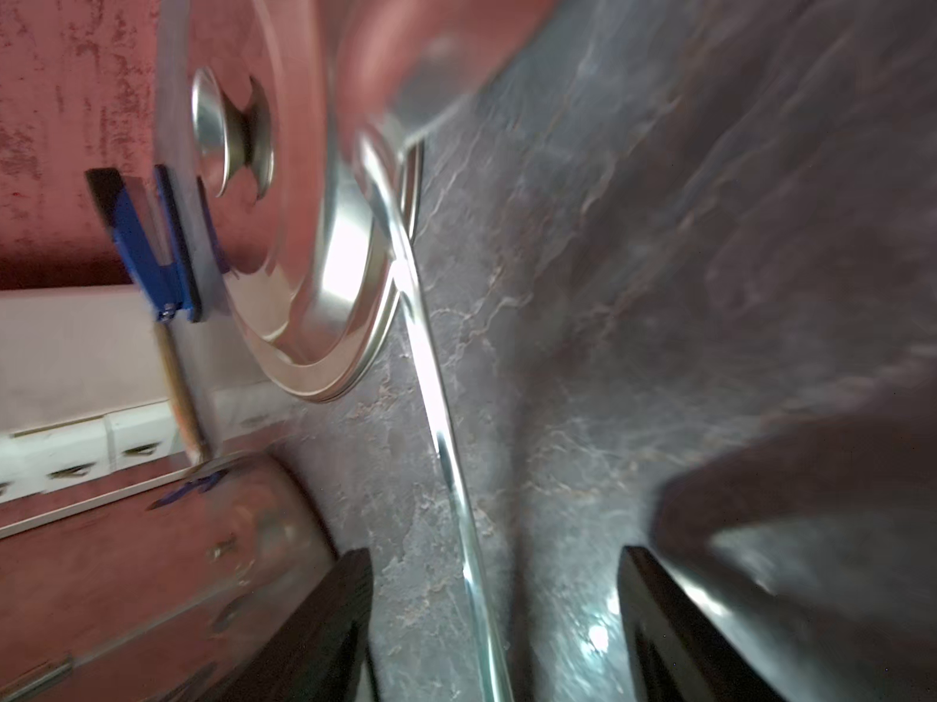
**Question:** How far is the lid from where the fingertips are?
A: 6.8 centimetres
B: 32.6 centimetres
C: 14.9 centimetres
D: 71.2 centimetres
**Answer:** C: 14.9 centimetres

